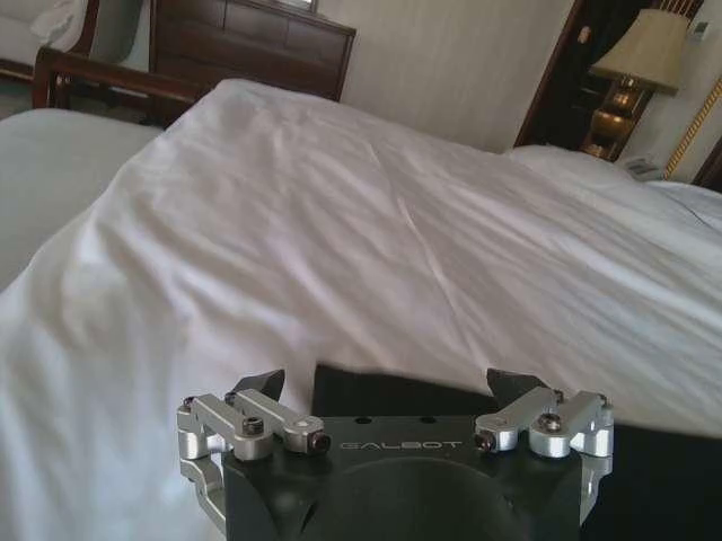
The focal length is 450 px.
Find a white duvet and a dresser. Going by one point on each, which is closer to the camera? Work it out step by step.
White duvet: pixel (287, 231), depth: about 53.4 cm
Dresser: pixel (207, 42), depth: about 259.8 cm
Depths: 53.4 < 259.8
Answer: white duvet
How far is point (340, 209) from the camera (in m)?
0.67
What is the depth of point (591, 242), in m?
0.83
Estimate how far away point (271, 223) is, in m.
0.54
